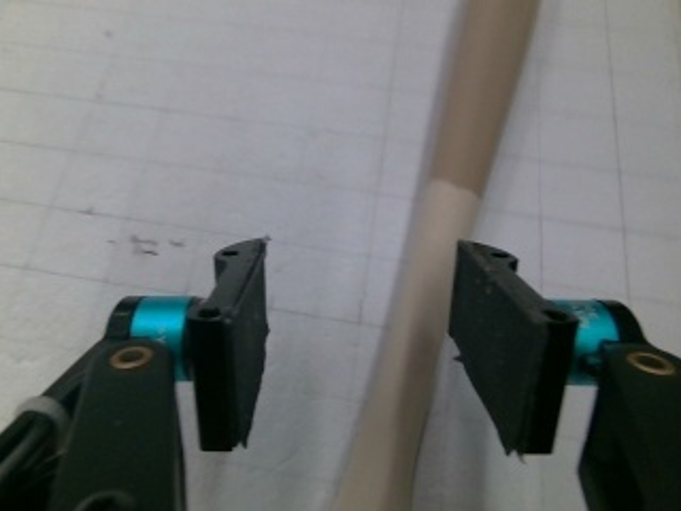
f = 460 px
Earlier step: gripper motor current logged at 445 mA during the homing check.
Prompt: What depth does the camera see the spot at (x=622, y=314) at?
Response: 0.080 meters

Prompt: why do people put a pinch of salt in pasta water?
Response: It seasons the pasta as it cooks.

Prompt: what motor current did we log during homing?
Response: 445 mA

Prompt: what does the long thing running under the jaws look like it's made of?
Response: Probably wood

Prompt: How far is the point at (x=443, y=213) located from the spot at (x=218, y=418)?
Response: 0.088 meters

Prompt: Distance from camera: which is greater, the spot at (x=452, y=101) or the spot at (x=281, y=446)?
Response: the spot at (x=452, y=101)

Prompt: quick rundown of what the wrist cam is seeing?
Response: Two black gripper jaws with bright blue fittings are in the foreground, over a pale surface with thin grid lines. A long tan rod-like object runs from the top right down to the bottom of the view, with a darker upper section and a lighter lower one. There are a few small dark marks on the surface to the left.

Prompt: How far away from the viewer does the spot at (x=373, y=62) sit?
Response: 0.156 meters

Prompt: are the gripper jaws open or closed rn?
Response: Open

